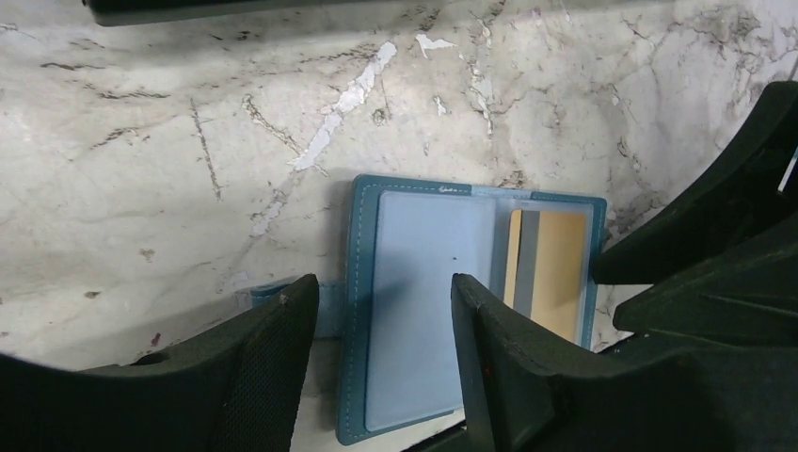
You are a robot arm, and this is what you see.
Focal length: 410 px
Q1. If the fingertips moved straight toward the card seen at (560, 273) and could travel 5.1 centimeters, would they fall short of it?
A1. Yes.

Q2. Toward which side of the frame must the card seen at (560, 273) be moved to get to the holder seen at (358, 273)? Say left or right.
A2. Left.

